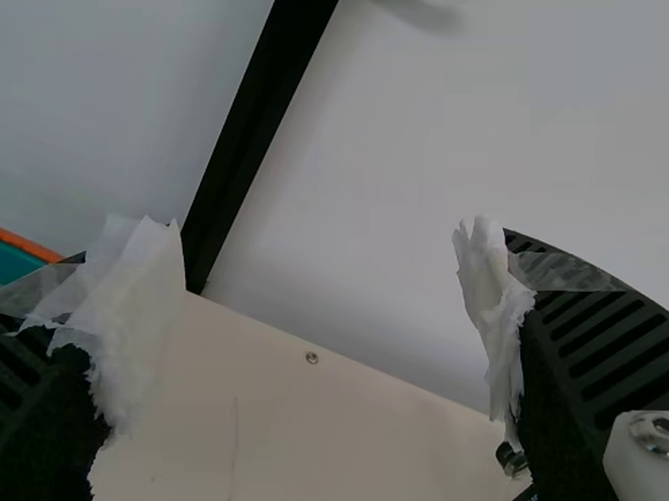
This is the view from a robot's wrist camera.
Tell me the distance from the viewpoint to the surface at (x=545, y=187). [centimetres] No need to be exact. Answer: Its depth is about 49 cm.
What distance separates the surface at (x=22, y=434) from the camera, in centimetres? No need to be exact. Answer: 8 cm.
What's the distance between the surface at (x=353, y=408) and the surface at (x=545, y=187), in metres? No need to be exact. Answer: Around 0.29 m, point to point.
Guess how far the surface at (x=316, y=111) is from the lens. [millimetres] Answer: Roughly 471 mm from the viewpoint.
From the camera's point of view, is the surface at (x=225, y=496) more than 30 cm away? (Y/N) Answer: Y
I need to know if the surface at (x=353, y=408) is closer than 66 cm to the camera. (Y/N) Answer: Y
